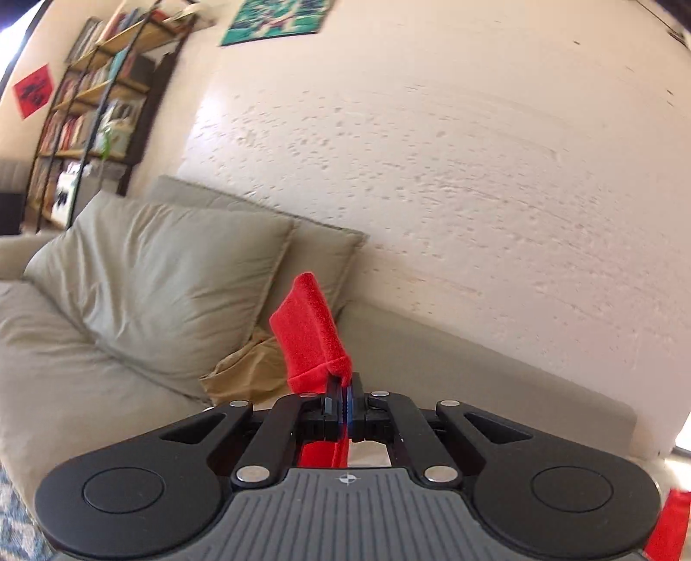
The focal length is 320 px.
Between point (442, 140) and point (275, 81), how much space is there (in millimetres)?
637

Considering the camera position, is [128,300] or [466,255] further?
[466,255]

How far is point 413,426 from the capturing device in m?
0.083

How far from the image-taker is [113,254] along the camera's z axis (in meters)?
0.700

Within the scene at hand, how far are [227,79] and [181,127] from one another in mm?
294

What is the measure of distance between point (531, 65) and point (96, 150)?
1.745 meters

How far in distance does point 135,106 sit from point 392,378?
1.697 metres

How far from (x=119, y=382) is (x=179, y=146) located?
1.048 metres

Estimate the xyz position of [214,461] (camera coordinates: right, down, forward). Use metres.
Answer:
(-0.033, 0.038, 0.066)

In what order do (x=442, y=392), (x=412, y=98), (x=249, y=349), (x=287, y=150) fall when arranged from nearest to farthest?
(x=249, y=349) → (x=442, y=392) → (x=412, y=98) → (x=287, y=150)

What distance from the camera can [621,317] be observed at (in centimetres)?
63.2

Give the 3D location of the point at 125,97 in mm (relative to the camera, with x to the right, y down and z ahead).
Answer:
(-1120, -1028, 1055)

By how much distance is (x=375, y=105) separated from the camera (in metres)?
0.811

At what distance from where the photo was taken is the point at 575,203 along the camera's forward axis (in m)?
0.656

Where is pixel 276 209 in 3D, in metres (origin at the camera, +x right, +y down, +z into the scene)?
(-0.226, -0.288, 0.948)

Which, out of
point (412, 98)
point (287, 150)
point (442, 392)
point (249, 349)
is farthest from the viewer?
point (287, 150)

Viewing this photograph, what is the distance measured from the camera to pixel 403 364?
0.722m

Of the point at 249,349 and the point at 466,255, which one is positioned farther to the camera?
the point at 466,255

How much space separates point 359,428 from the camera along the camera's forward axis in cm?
10.0

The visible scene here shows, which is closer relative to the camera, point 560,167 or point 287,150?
point 560,167

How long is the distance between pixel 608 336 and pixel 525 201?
43.3 centimetres

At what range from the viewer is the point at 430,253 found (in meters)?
0.806

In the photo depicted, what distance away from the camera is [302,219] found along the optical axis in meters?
0.833
